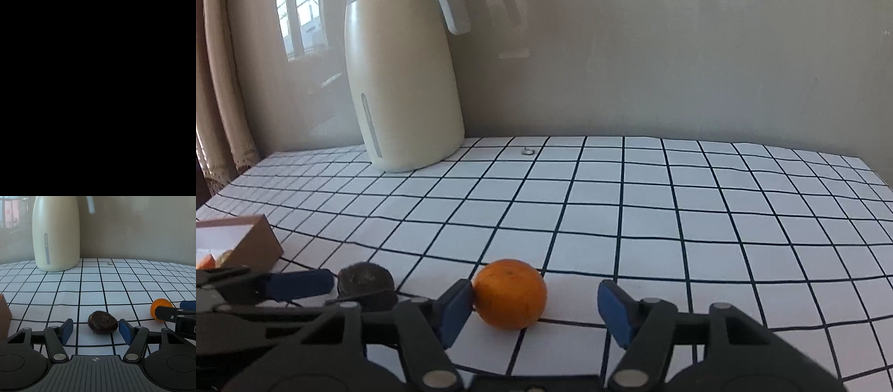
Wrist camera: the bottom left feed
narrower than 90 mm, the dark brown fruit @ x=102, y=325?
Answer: Yes
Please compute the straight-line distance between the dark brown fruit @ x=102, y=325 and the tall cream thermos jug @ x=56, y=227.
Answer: I'd say 234 mm.
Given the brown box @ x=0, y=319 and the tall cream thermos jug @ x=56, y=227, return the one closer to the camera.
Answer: The brown box is nearer.
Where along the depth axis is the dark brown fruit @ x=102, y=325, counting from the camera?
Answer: I'd say 151 mm.
